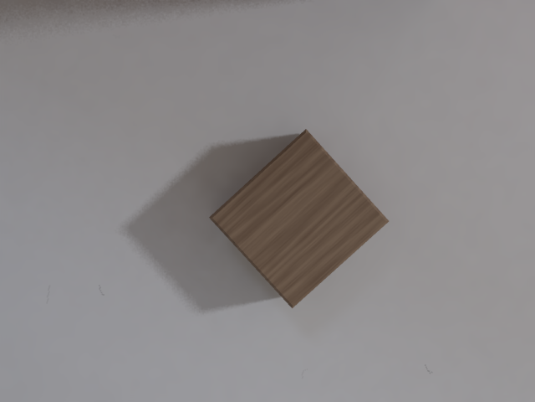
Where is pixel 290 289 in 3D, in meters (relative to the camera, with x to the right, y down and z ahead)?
(0.008, 0.030, 0.211)

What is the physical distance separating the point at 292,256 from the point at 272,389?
5.9 centimetres

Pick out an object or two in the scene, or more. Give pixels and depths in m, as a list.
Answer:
- block (298,219): 0.209 m

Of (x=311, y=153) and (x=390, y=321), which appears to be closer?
(x=311, y=153)

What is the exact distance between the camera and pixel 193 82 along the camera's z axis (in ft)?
0.756

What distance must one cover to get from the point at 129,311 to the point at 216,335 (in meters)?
0.035

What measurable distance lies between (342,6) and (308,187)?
0.072 meters

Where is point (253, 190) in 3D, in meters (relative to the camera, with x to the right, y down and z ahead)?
(-0.005, -0.004, 0.209)

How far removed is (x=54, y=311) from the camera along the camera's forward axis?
23.5 centimetres

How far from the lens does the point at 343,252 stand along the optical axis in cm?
21.0

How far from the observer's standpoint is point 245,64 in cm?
23.0

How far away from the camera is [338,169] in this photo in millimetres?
209

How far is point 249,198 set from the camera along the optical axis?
209mm

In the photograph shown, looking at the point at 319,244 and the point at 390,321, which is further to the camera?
the point at 390,321

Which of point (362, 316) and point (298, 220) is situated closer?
point (298, 220)

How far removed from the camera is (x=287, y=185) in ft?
0.685

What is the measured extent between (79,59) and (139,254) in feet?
0.250

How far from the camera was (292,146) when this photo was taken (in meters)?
0.208
